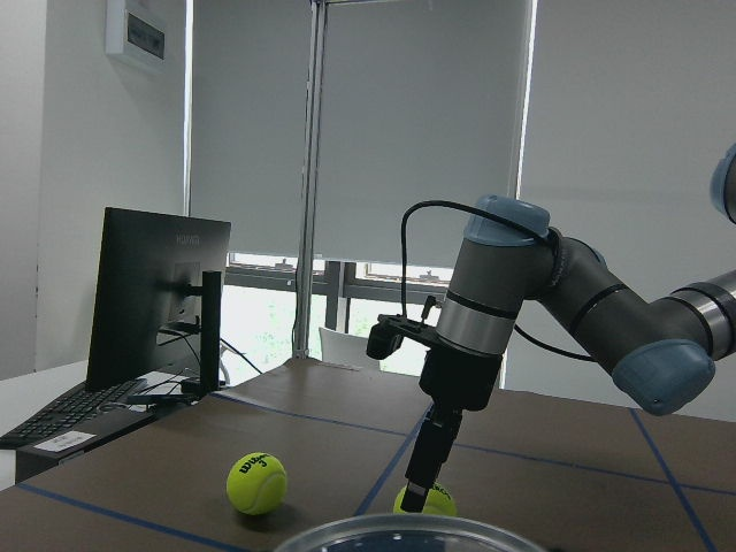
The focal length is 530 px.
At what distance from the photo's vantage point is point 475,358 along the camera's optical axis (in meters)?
0.534

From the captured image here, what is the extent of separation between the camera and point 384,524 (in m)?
0.523

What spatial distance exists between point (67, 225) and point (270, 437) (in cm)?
177.9

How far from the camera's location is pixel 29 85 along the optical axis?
202.0 centimetres

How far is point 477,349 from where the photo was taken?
532mm

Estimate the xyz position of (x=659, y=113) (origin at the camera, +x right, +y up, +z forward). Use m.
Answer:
(1.219, 0.691, 2.228)

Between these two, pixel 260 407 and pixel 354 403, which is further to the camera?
pixel 354 403

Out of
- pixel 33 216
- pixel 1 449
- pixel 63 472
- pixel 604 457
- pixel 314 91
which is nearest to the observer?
pixel 63 472

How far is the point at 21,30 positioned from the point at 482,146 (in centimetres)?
193.9

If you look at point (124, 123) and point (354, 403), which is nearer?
point (354, 403)

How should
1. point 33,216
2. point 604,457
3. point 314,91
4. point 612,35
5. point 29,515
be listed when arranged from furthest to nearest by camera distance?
point 612,35 → point 33,216 → point 314,91 → point 604,457 → point 29,515

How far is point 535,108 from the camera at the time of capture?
2.367 m

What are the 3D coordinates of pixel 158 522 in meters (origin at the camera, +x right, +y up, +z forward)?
(-0.230, -0.268, 0.584)

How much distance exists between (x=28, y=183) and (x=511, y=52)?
209.5 centimetres

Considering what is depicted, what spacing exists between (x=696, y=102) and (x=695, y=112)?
3.7 cm

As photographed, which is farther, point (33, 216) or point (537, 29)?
point (537, 29)

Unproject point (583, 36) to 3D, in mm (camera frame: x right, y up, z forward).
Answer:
(924, 1039, 2285)

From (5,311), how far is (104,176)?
26.99 inches

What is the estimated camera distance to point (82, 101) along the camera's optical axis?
7.215ft

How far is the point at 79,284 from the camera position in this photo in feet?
7.459

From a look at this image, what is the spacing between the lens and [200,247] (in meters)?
1.212

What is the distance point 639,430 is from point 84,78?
2.346m

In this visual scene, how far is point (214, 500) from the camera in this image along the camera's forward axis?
2.092ft
